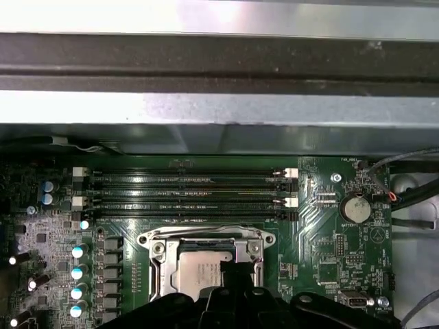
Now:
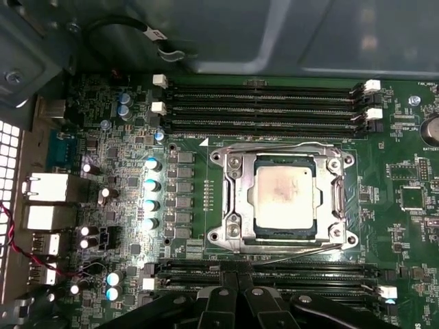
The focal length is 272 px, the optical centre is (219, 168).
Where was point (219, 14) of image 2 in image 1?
[120, 133]
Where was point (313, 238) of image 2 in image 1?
hidden
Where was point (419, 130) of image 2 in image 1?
[339, 207]
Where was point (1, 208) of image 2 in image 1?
out of view
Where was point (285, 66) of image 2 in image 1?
[207, 151]
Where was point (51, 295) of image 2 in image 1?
out of view
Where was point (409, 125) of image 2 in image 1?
[330, 202]
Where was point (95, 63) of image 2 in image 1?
[14, 153]
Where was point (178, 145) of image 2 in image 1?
[106, 229]
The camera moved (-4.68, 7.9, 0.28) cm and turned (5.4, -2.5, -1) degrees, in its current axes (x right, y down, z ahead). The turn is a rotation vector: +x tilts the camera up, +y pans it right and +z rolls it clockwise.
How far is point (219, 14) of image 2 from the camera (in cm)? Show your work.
Match in image 1: (120, 133)
Lens distortion: small
Corrected for the turn = (120, 133) rotated by (-5.4, 2.5, 1) degrees = (134, 158)
Shift in y = 158 - 14 = 144 px
Pixels from centre = 158 - 168 = -10 px
Depth = (focal length * move down - pixels from centre * move ahead) / shift = (272 * 7.9 - (-10) * 0.28) / 144 = (2148.8 - (-2.8)) / 144 = 2151.6 / 144 = 14.9 cm
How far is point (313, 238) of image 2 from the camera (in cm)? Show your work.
Match in image 1: hidden, so can't triangulate
Estimated depth ~ 18.2 cm
